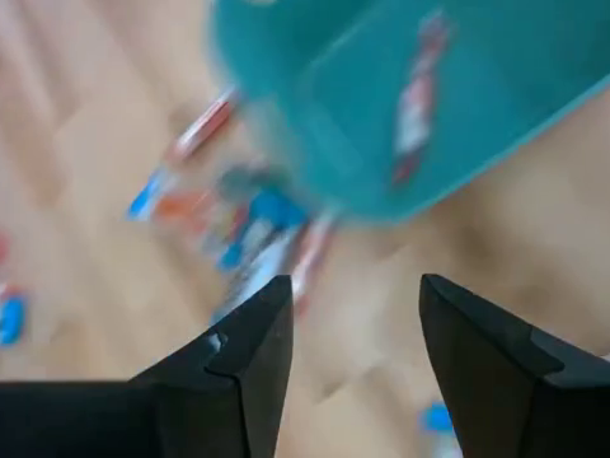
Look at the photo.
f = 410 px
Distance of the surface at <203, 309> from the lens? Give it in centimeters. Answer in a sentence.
From the viewpoint of this photo, the surface at <203, 309> is 27 centimetres away.

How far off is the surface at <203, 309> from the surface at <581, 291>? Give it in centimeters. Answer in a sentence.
The actual distance between the surface at <581, 291> and the surface at <203, 309> is close to 22 centimetres.

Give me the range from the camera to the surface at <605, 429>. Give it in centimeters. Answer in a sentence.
As far as I can tell, the surface at <605, 429> is 5 centimetres from the camera.

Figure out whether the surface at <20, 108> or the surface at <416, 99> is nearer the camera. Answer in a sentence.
Looking at the surface at <416, 99> and the surface at <20, 108>, the camera sits closer to the surface at <416, 99>.

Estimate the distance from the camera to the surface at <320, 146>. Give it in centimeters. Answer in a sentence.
The distance between the lens and the surface at <320, 146> is 23 centimetres.

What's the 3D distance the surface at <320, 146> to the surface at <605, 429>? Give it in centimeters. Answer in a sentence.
The distance of the surface at <320, 146> from the surface at <605, 429> is about 20 centimetres.

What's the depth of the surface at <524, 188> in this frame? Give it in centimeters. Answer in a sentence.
Relative to the camera, the surface at <524, 188> sits at a depth of 21 centimetres.

